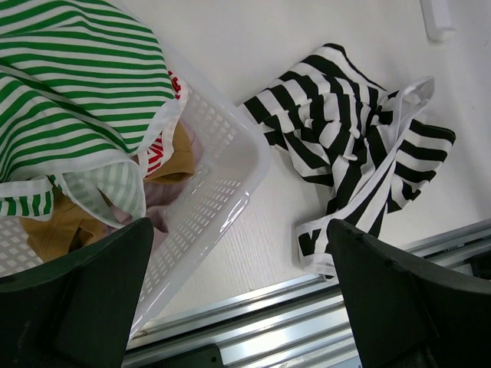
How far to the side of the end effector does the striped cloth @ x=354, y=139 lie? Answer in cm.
The lateral move that lines the hand up with the striped cloth @ x=354, y=139 is 14.4 centimetres right.
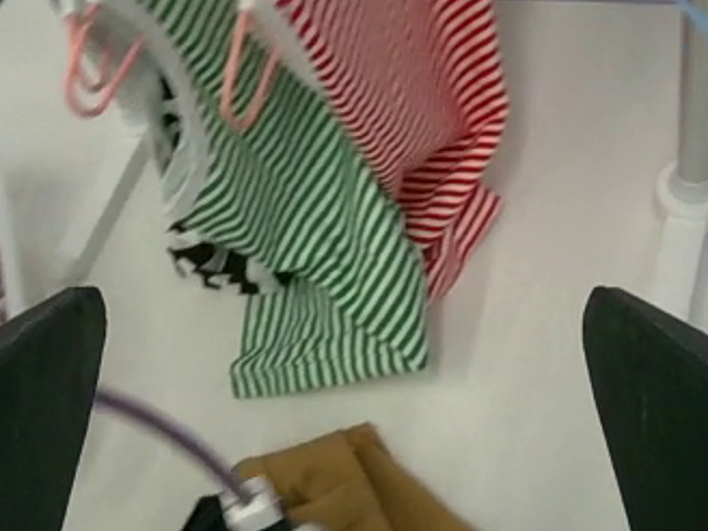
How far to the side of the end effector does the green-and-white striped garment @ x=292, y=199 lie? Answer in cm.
The lateral move that lines the hand up with the green-and-white striped garment @ x=292, y=199 is 3.8 centimetres left.
